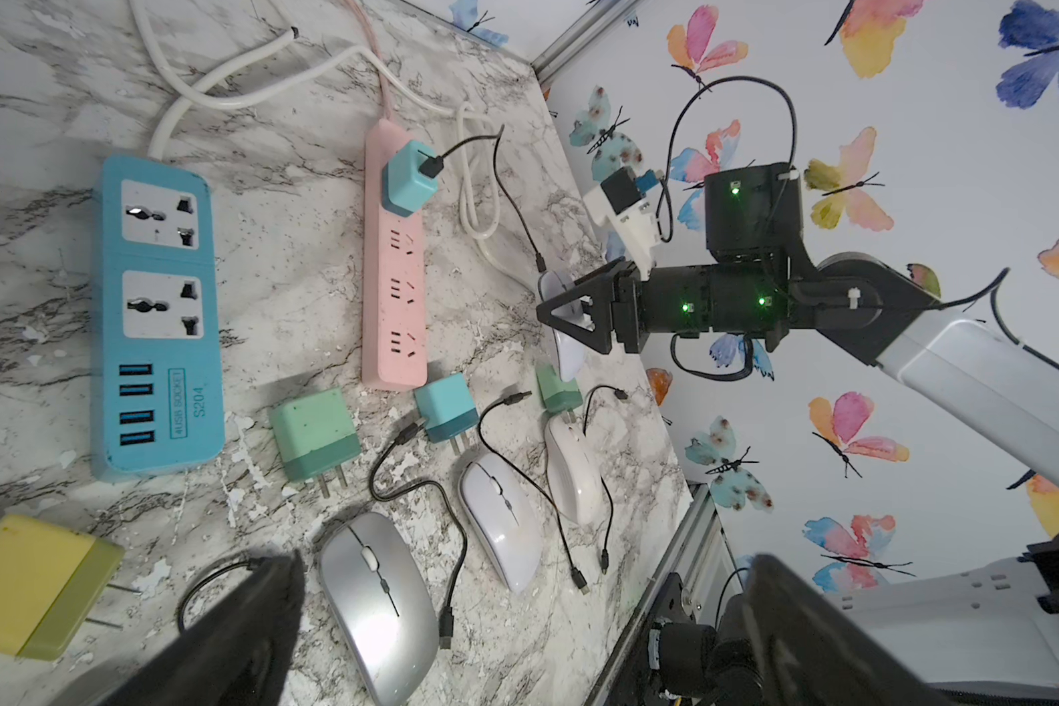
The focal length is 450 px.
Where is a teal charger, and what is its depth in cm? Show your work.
Location: (411, 188)
Edges: (386, 209), (431, 153)
Size in pixels = √((431 - 386)² + (209 - 153)²) = 72 px
Actual size ≈ 5.9 cm
Depth = focal length × actual size / size in pixels = 450 × 5.9 / 72 = 36.9 cm
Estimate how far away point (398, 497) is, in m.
0.333
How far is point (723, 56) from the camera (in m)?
0.654
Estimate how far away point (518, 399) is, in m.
0.456
